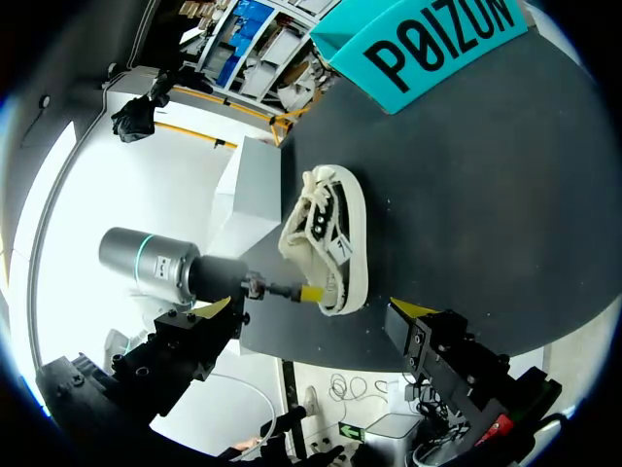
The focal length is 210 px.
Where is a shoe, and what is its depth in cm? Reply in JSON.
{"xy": [325, 231], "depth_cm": 29.2}
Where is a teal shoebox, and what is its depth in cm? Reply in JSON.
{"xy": [394, 67], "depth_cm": 21.6}
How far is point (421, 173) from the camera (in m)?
0.25
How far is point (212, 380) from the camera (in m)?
1.16
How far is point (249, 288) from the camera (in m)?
0.25
